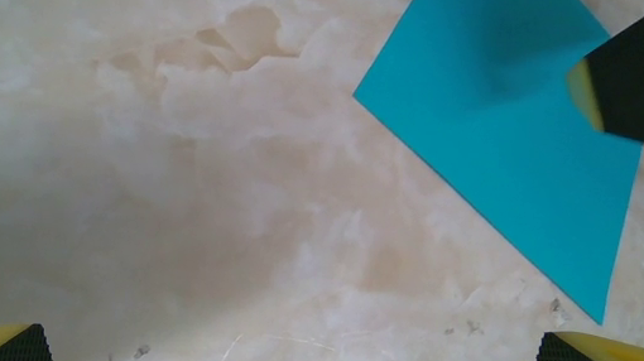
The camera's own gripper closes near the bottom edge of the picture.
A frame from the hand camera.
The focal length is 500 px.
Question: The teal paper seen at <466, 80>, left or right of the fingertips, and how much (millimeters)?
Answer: right by 94 millimeters

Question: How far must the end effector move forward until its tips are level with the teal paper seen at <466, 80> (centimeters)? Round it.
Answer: approximately 20 centimeters

